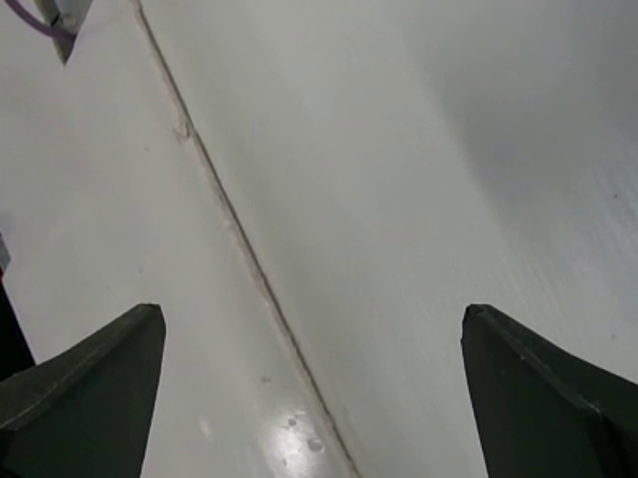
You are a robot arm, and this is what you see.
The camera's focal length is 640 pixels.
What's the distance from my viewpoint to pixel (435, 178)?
~271 millimeters.
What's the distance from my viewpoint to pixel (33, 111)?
~599 millimeters.
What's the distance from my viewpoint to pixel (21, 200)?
~709 millimeters.
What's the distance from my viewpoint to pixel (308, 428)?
~402 millimeters.
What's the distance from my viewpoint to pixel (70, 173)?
~571 millimeters.
